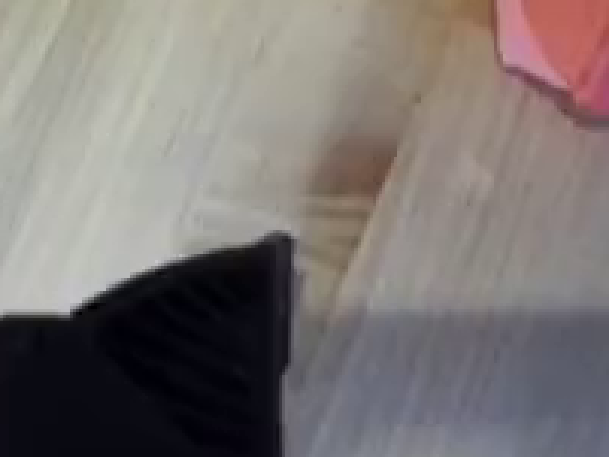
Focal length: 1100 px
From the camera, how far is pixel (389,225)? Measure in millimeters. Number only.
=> 306
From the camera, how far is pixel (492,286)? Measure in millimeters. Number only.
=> 301
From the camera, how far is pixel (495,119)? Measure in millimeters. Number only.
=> 309
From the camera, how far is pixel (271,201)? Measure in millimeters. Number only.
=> 309
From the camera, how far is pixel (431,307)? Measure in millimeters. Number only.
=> 301
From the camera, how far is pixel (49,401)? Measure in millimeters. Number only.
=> 143
